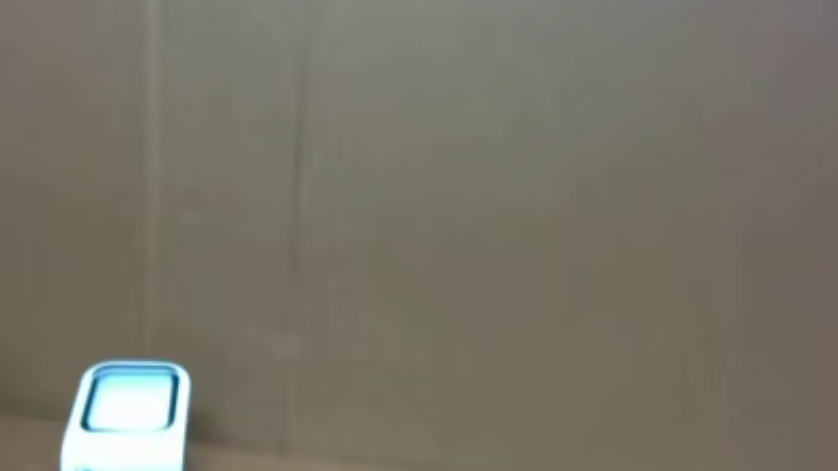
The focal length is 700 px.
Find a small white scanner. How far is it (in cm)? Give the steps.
Pixel: (127, 422)
Opposite edges: (64, 438), (184, 447)
Size in the image = sqrt((184 - 64)^2 + (447 - 438)^2) = 120 px
Physical size: about 9.0 cm
Distance = focal length * physical size / size in the image = 700 * 9.0 / 120 = 52.5 cm
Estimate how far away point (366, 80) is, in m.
0.579
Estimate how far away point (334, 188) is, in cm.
60.4
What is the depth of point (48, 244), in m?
0.671
